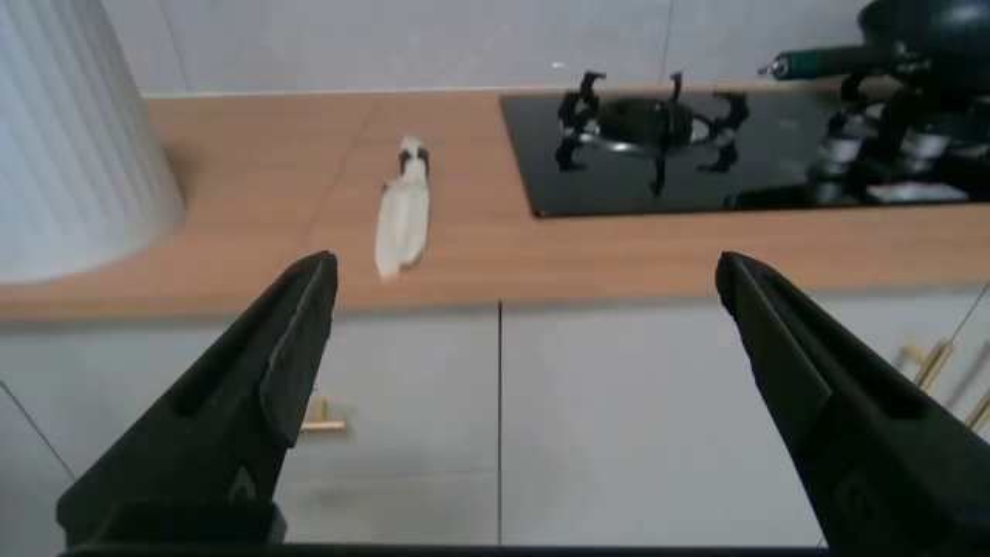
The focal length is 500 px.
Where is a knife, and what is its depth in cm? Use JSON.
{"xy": [402, 225], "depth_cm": 36.4}
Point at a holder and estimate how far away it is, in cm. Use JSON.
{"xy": [70, 140], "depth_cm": 34.3}
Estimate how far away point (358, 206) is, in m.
0.422
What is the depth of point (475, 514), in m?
0.619
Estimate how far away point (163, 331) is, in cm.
38.3
